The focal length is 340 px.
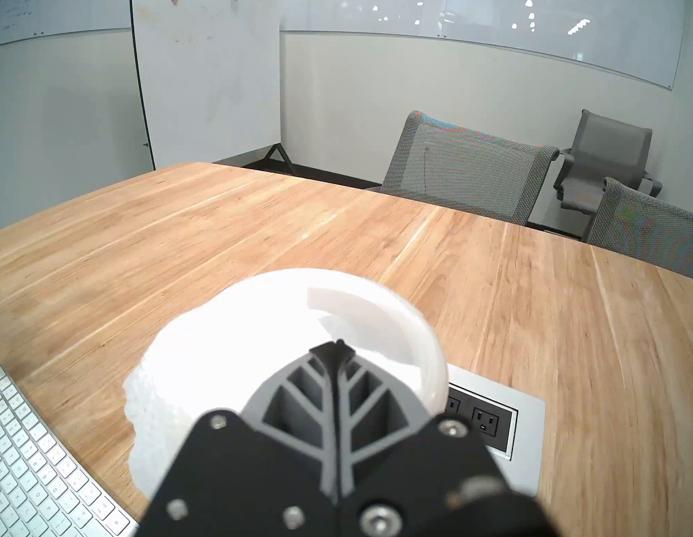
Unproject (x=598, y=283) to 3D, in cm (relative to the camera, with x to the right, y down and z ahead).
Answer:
(47.1, 2.9, 58.3)

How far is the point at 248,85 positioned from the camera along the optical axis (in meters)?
2.279

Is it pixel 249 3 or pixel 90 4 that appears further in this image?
pixel 249 3

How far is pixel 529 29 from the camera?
1.801 meters

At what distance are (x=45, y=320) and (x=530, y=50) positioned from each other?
257.0 centimetres

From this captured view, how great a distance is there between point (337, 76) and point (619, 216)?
7.791 feet

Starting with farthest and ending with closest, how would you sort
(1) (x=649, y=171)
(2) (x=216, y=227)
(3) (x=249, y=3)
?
(3) (x=249, y=3)
(1) (x=649, y=171)
(2) (x=216, y=227)

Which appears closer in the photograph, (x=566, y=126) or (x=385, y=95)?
(x=566, y=126)

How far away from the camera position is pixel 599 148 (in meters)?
1.817

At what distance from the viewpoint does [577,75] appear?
5.893ft

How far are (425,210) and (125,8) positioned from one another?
6.931 ft

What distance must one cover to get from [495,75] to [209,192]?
2.083m

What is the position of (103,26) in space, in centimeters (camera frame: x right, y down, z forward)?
(-133.0, -134.1, 147.9)

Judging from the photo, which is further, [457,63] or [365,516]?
[457,63]

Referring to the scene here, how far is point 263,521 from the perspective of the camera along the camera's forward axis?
5.2 centimetres

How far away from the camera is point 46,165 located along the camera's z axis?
1517mm

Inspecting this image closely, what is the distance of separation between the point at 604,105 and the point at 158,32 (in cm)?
262.8

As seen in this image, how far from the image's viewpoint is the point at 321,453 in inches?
2.83

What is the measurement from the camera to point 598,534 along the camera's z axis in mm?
234

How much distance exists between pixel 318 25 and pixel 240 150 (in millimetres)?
1138

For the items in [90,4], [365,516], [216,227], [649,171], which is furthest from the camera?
[649,171]

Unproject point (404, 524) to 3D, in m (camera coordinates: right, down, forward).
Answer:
(0.010, 0.044, 0.052)

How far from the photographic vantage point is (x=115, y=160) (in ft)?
6.152
